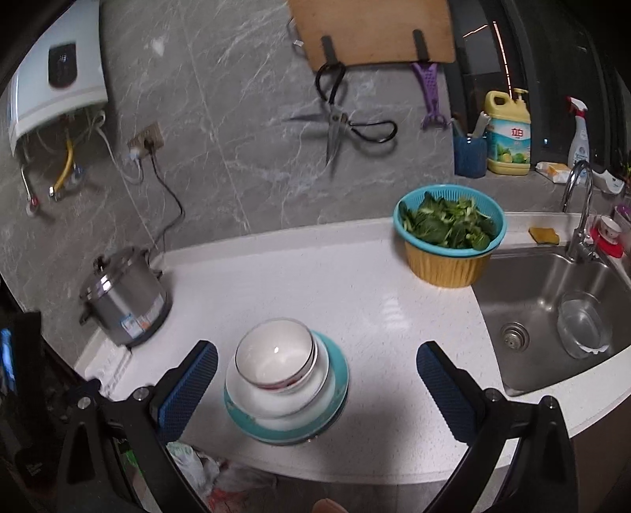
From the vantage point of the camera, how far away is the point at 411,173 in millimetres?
542

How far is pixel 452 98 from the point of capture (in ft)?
1.503

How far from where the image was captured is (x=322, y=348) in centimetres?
33.4

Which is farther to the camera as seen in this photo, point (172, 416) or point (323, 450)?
point (323, 450)

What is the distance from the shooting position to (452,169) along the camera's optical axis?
51.0 centimetres

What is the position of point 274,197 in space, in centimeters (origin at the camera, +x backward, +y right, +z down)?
(-64.3, -11.8, -21.1)

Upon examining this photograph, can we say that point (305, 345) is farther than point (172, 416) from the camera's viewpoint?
Yes

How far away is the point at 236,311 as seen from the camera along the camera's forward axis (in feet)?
1.850

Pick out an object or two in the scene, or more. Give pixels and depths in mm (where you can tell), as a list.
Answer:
- teal plate (335, 395): 311 mm
- sink (552, 316)
- bowls (276, 357): 358 mm
- clear glass bowl (584, 330)

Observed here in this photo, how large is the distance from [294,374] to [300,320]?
0.703 feet

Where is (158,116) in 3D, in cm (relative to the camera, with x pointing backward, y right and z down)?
(-50.1, -48.0, -47.6)

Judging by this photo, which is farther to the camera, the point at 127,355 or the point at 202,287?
the point at 202,287

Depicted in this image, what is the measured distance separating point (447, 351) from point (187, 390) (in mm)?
400

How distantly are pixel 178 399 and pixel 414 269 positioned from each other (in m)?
0.523

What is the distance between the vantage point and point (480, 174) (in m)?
0.499

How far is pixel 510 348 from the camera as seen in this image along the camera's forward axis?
0.526m

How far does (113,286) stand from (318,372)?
0.527m

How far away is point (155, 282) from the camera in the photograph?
0.585m
